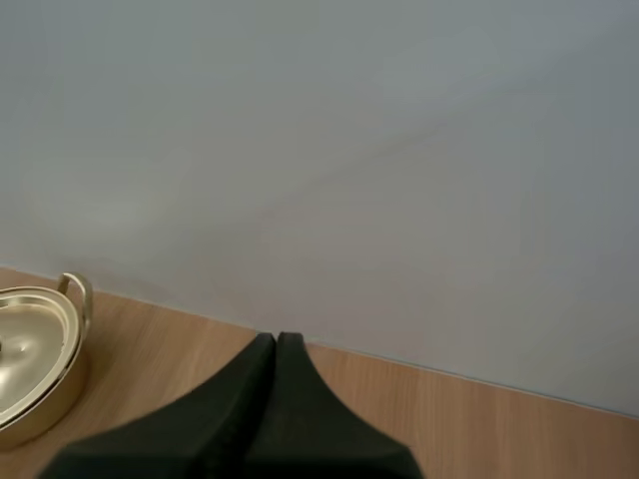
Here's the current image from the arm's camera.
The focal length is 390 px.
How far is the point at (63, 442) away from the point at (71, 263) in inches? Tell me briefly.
Looks like 8.3 inches.
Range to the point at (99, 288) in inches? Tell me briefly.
Looks like 20.5 inches.
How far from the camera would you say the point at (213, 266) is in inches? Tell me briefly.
Roughly 15.9 inches.
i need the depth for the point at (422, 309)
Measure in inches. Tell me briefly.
14.3 inches.
